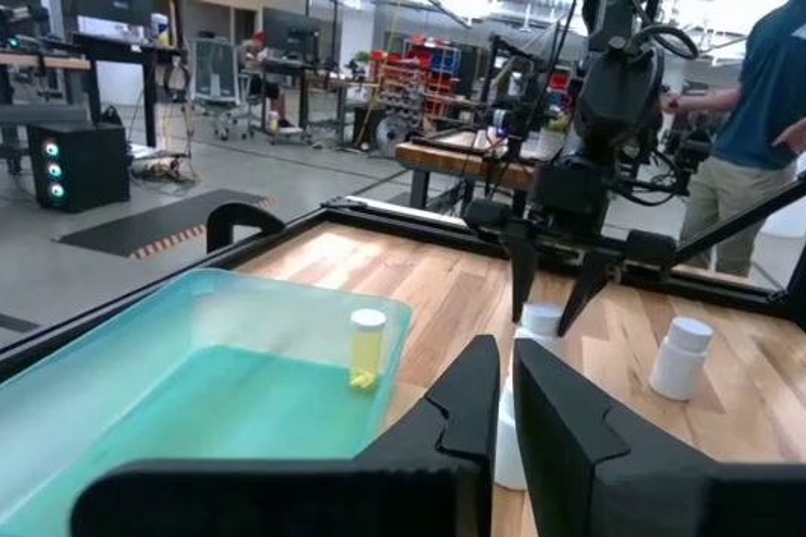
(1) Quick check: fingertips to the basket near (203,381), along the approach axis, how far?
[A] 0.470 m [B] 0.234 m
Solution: [B] 0.234 m
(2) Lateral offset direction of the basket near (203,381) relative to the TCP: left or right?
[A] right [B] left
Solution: [B] left
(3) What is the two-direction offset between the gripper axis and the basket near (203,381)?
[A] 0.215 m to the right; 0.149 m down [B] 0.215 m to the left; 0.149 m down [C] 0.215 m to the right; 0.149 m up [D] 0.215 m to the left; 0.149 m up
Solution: [B] 0.215 m to the left; 0.149 m down
